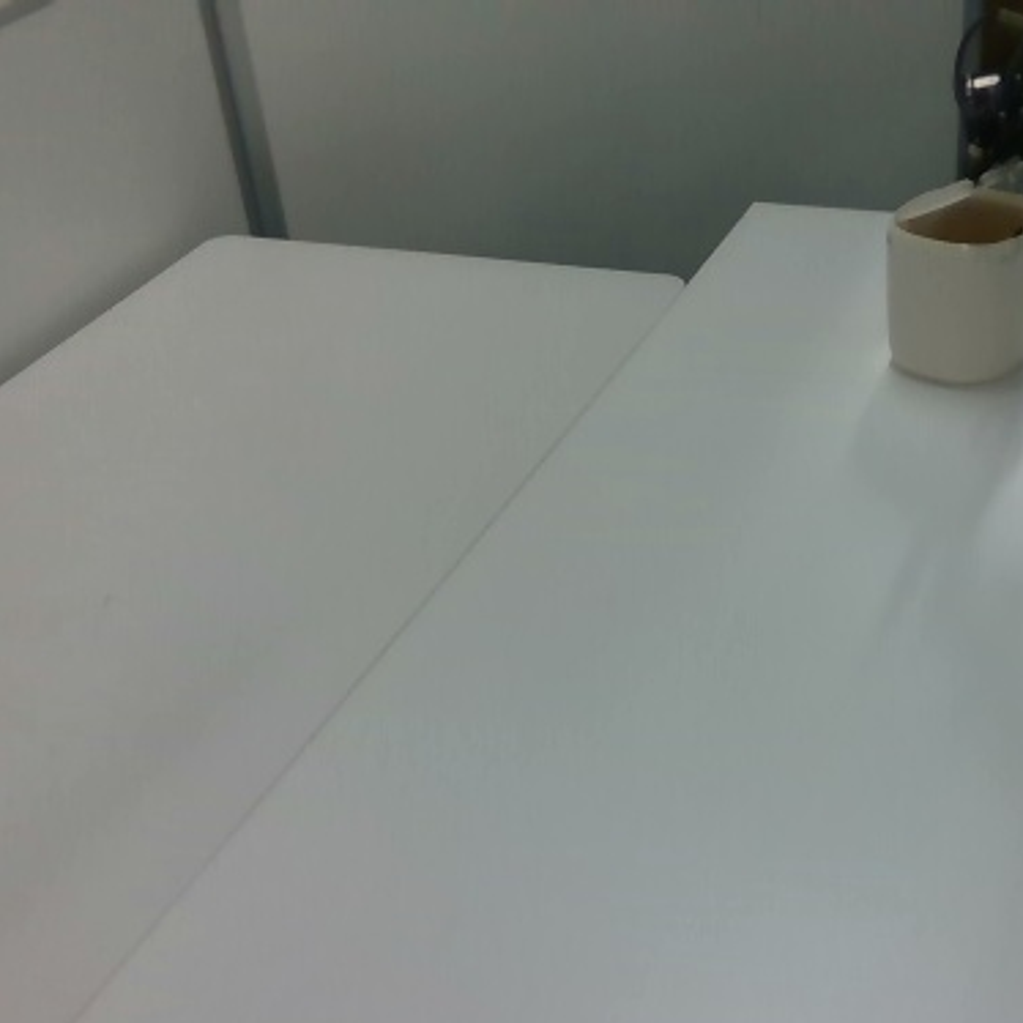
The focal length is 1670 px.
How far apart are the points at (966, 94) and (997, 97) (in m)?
0.03
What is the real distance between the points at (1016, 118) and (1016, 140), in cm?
3.6
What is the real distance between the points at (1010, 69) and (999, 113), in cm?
4.0
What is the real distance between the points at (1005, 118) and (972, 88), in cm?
4.2
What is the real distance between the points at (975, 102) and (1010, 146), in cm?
6.7
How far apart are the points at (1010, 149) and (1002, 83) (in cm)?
7.6
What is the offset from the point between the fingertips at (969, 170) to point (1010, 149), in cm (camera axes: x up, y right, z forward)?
0.5, 2.6, -4.7
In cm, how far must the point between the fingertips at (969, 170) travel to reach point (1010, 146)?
5.7
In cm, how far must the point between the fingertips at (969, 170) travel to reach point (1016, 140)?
6.6
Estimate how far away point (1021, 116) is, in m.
1.39
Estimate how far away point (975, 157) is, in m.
1.46
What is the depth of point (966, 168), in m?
1.47
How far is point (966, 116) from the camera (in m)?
1.40
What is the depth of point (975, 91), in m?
1.38
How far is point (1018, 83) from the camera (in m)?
1.37
